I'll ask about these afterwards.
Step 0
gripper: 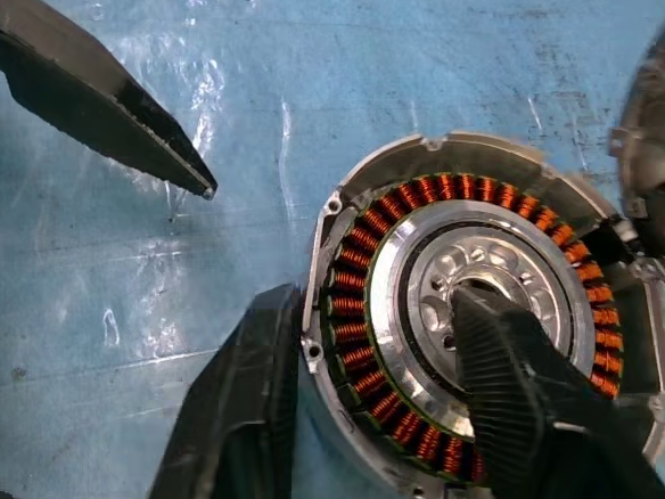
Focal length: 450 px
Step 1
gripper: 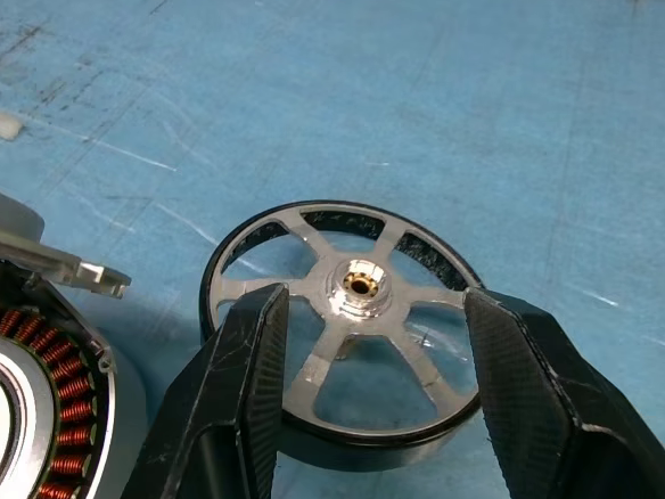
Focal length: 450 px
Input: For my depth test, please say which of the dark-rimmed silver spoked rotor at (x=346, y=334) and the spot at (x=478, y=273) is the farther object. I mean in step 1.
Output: spot at (x=478, y=273)
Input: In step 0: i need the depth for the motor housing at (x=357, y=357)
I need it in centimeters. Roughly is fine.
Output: 10
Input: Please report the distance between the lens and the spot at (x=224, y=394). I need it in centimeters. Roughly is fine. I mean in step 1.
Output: 7
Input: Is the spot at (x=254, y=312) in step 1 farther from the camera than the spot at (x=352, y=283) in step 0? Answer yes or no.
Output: no
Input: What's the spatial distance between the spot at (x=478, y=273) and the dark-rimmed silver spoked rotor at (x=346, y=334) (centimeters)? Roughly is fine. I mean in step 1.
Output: 6
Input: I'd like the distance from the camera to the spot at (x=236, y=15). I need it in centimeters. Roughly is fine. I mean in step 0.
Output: 16
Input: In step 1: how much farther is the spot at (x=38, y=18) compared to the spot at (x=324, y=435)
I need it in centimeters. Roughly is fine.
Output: 13
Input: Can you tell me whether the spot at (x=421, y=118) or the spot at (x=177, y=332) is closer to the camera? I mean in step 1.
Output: spot at (x=177, y=332)
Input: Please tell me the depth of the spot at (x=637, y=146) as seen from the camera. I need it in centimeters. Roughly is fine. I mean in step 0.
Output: 12
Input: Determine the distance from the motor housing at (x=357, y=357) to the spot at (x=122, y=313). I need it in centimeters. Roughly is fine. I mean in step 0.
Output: 6
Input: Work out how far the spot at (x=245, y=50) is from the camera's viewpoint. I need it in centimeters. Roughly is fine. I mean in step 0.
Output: 15
